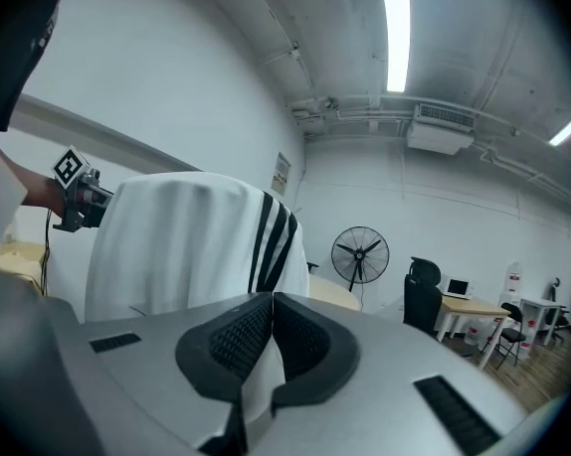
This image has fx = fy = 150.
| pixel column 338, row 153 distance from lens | 252 cm |
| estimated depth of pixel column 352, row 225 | 233 cm |
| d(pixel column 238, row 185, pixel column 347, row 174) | 273 cm |
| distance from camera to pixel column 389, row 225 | 210 cm |
